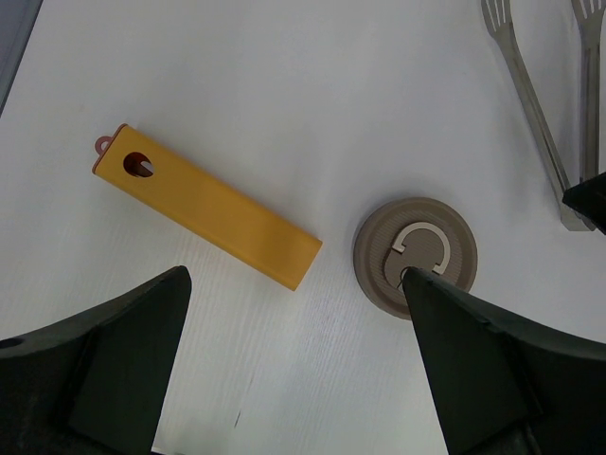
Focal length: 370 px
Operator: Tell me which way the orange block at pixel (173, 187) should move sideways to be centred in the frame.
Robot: right
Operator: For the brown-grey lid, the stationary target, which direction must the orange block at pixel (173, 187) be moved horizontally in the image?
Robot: right
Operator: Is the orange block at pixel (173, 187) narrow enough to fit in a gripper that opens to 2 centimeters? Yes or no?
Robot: no
